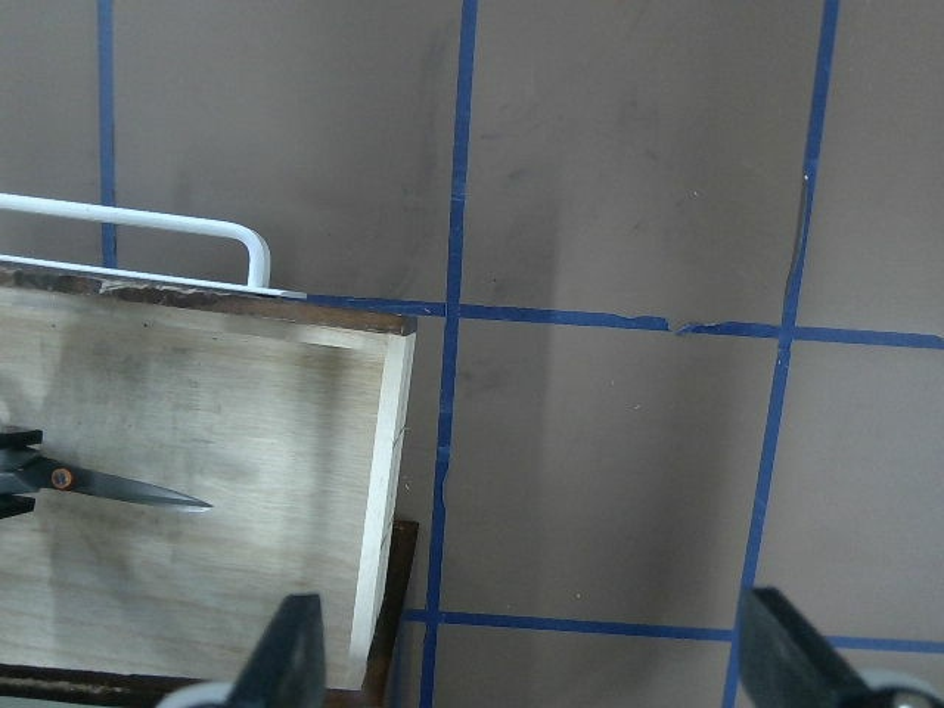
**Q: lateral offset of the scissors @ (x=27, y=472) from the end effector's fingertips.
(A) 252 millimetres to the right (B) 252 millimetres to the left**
B

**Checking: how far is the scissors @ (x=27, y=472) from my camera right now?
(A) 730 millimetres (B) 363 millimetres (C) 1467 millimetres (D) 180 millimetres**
B

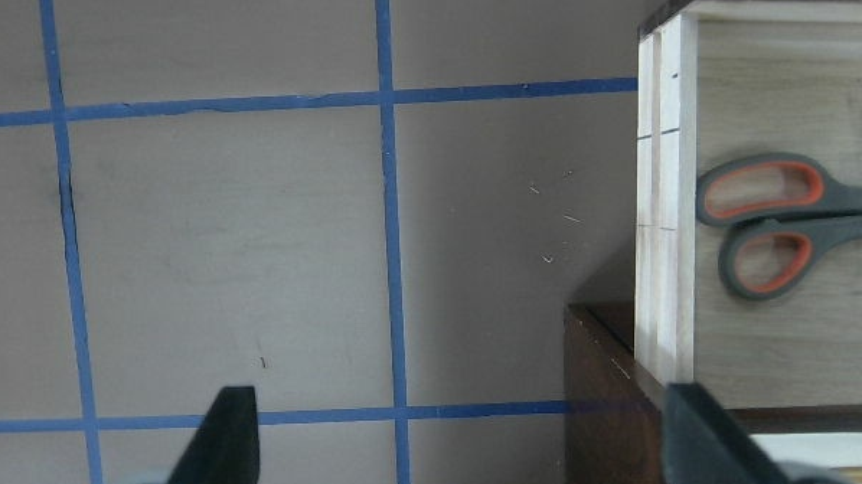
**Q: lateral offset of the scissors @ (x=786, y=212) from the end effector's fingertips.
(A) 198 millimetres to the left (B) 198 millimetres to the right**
B

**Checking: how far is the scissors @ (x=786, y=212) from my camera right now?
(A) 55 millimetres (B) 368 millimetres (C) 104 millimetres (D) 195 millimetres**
B

